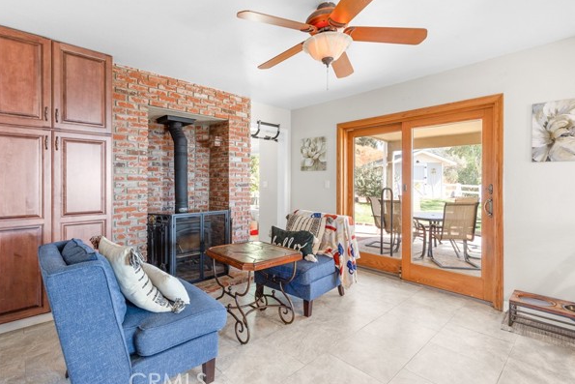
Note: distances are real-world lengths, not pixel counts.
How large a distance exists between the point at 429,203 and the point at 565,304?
1455mm

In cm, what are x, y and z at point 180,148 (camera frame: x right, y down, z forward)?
(-141, -57, 372)

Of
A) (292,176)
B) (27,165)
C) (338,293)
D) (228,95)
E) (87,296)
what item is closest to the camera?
(87,296)

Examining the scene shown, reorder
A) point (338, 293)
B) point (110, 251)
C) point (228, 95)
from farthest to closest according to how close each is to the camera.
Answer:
point (228, 95) > point (338, 293) > point (110, 251)

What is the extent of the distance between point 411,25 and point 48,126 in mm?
3197

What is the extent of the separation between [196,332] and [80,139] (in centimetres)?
215

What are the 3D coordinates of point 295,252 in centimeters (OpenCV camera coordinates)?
(7, 54, 253)

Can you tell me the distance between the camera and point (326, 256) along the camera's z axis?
2997mm

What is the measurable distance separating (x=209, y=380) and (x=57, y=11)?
9.34 feet

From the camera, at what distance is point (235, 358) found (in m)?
2.02

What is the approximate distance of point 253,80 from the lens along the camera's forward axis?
139 inches

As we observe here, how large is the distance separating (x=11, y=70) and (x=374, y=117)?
3787mm

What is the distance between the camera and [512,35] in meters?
2.45

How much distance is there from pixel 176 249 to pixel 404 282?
2834 millimetres

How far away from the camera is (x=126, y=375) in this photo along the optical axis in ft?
4.63

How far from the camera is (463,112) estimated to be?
3.17 m

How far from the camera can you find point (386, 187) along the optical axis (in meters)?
3.89

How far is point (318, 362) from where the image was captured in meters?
1.98

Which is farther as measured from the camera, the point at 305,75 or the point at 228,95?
the point at 228,95

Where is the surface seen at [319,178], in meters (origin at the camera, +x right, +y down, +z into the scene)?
(0.51, -0.22, 4.57)

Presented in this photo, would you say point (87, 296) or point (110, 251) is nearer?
point (87, 296)

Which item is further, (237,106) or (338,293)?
(237,106)

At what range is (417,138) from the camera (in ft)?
11.6
